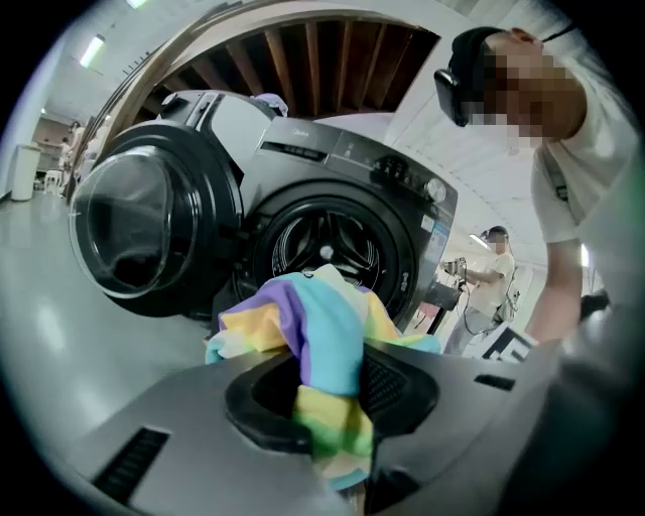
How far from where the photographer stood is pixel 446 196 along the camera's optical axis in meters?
0.349

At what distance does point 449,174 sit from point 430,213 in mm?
3262

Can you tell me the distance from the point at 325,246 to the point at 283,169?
22.9 centimetres

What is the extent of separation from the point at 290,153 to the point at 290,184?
3.44 inches

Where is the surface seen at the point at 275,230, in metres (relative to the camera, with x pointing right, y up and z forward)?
(-0.124, 0.075, 0.379)

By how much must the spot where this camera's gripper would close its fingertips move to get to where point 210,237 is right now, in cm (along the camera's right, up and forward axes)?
(-25.9, 10.2, 18.0)

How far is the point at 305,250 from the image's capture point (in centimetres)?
42.0

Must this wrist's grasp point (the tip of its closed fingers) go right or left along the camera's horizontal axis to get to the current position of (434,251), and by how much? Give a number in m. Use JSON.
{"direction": "right", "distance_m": 0.302}

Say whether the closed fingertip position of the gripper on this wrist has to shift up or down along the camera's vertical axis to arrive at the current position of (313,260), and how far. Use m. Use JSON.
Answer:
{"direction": "up", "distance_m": 0.049}

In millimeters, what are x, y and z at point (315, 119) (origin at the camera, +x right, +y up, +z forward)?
(-96, 1791, 1535)

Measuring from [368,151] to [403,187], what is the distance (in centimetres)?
12.9

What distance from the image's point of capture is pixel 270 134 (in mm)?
339

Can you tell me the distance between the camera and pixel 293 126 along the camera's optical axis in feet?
1.088

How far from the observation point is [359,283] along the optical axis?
42.6 centimetres

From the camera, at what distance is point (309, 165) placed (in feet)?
1.115

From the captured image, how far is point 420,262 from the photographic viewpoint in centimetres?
37.0

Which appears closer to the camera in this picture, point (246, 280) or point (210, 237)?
point (210, 237)

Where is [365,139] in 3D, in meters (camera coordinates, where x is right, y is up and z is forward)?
(0.108, 0.310, 0.326)

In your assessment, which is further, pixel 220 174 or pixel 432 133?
pixel 432 133

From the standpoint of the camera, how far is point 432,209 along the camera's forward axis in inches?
13.76

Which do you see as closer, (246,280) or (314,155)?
(314,155)

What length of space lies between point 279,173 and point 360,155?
20.8 centimetres

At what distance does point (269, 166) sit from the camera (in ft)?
1.139

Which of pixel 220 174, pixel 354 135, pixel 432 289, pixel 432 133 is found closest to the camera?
pixel 220 174

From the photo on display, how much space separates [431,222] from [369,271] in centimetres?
22.1

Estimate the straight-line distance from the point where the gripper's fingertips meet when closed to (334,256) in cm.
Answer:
31.5

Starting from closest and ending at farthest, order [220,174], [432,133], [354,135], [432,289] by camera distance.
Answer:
[220,174] < [354,135] < [432,289] < [432,133]
